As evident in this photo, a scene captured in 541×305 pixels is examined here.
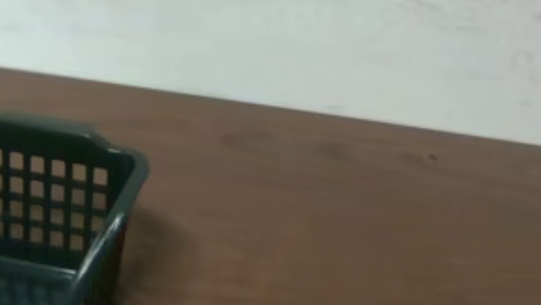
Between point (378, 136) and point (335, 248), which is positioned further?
point (378, 136)

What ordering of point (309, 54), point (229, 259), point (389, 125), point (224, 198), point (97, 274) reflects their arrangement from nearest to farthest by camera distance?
1. point (97, 274)
2. point (229, 259)
3. point (224, 198)
4. point (309, 54)
5. point (389, 125)

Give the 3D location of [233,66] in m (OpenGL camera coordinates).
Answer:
(-0.037, 0.083, -0.592)

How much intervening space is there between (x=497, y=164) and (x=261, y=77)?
24.3cm

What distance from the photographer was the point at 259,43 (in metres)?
0.581

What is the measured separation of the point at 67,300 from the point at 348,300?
198 mm

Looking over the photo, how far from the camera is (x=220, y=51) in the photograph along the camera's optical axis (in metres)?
0.584

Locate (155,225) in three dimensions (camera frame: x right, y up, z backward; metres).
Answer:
(-0.080, -0.051, -0.413)

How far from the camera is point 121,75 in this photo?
1.952 feet

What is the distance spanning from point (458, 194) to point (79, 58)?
0.375 m

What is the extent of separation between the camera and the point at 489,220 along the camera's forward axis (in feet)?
1.612

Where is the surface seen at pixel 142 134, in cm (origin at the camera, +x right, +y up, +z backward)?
(-11.2, 1.5, -52.6)

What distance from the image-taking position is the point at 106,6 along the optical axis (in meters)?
0.562

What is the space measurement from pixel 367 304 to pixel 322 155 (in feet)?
0.629

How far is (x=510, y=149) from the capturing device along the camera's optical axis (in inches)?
24.54

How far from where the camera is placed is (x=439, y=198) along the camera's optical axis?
0.513 meters

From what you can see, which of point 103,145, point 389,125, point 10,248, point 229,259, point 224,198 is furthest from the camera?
point 389,125

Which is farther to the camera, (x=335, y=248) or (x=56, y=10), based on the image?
(x=56, y=10)

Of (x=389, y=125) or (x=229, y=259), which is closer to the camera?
(x=229, y=259)

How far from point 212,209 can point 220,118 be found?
0.523ft

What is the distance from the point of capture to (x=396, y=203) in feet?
1.613

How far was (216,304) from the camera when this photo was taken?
1.166 feet

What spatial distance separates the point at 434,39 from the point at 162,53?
0.848 ft
